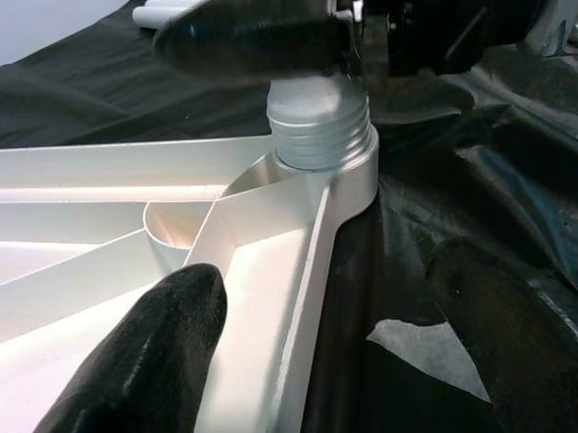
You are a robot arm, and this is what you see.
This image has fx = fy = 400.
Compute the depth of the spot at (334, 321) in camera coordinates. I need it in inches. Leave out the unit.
6.7
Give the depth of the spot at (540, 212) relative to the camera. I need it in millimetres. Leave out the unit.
189
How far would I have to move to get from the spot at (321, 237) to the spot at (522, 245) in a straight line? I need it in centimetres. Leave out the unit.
9.3
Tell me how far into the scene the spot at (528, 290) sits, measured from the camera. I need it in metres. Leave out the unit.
0.072
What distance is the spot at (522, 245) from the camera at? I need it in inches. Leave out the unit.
7.1
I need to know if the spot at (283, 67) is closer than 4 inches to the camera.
nope
